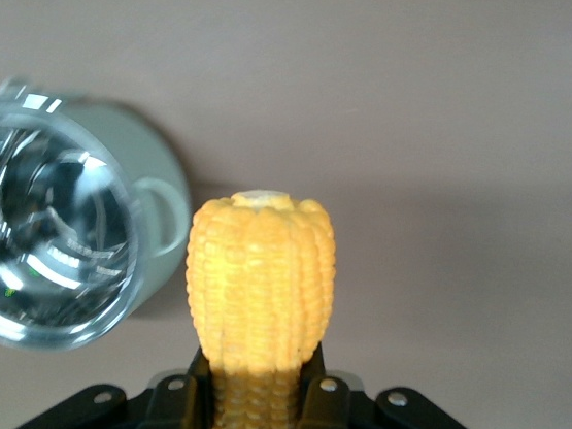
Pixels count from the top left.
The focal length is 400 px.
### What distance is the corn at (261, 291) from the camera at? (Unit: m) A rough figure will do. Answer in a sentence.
Measured from the camera, the corn at (261, 291) is 0.12m away.

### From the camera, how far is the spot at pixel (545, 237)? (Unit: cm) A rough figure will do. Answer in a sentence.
The depth of the spot at pixel (545, 237) is 44cm.

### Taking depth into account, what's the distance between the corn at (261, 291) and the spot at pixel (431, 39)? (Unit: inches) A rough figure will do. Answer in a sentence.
The vector from the corn at (261, 291) to the spot at pixel (431, 39) has a length of 15in.

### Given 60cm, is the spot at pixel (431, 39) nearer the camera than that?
yes

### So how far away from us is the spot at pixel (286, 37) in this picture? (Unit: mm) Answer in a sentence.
Seen from the camera, the spot at pixel (286, 37) lies at a depth of 423mm.

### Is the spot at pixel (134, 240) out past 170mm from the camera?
yes

